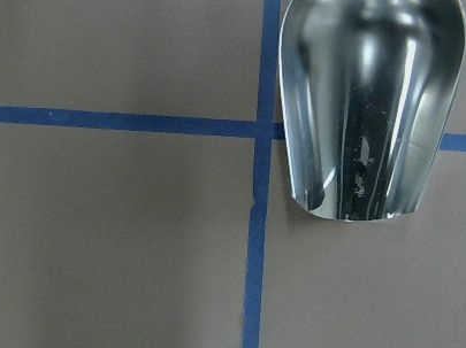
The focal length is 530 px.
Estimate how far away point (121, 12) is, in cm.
31.7
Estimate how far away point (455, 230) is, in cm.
31.0
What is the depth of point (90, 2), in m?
0.317
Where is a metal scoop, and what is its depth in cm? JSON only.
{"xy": [371, 106], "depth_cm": 28.4}
